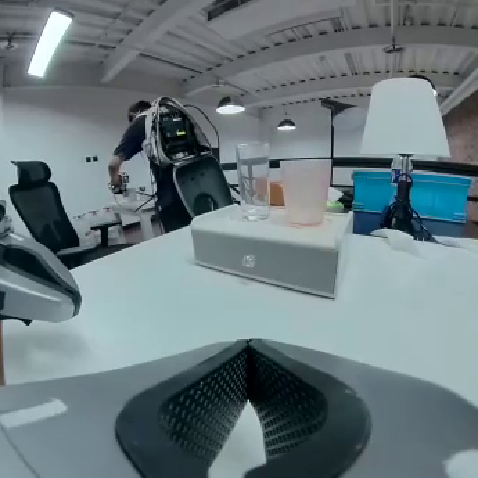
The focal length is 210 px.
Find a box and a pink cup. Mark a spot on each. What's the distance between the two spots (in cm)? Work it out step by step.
Box: at (275, 252), depth ≈ 27.4 cm
Pink cup: at (305, 178), depth ≈ 28.4 cm
Offset in the image plane ≈ 11.4 cm
Depth offset = 28.4 - 27.4 = 1.0 cm
Total distance = √(offset in the image plane² + depth offset²) = √(11.4² + 1.0²) = 11.4 cm
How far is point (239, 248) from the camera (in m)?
0.305
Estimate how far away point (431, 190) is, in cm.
55.0
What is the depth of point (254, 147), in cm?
32.0
